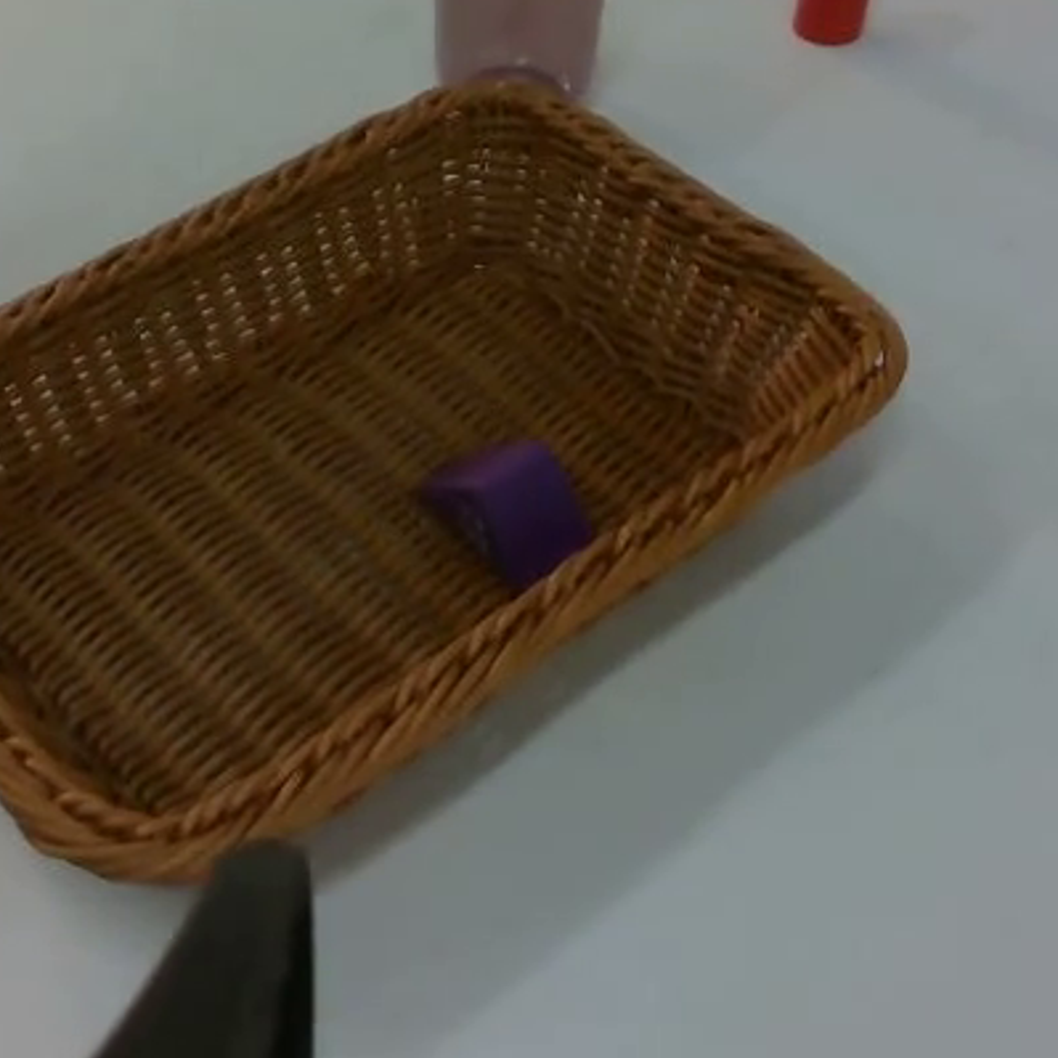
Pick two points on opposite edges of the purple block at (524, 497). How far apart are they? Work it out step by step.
True size ≈ 3.5 cm
Endpoints: (469, 539), (562, 469)
Size in pixels = √((562 - 469)² + (539 - 469)²) = 116 px
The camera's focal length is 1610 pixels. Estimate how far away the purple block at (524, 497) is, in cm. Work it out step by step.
Depth = focal length × true size / size in pixels = 1610 × 3.5 / 116 = 48.6 cm
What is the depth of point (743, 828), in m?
0.440
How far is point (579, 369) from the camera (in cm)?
55.2
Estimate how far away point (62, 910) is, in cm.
42.9
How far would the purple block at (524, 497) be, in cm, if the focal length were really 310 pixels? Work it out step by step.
Depth = focal length × true size / size in pixels = 310 × 3.5 / 116 = 9.4 cm
